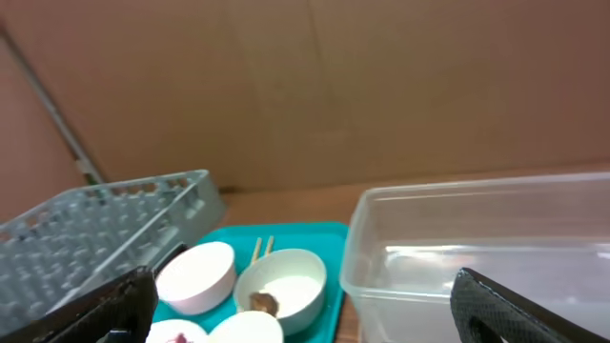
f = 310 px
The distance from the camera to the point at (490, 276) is 15in.
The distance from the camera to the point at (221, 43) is 24in.
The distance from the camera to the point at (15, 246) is 28in.
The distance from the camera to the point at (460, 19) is 19in.
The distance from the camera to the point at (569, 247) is 15in.
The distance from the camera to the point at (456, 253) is 16in.
